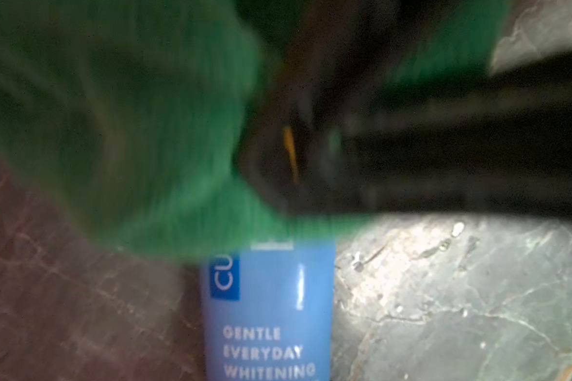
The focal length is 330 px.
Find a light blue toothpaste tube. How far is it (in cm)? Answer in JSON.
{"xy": [269, 365], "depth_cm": 6.9}
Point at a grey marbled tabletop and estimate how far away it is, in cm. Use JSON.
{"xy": [512, 356], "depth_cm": 9.9}
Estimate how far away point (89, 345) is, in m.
0.095
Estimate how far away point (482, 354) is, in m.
0.099
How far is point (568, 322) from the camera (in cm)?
9.8
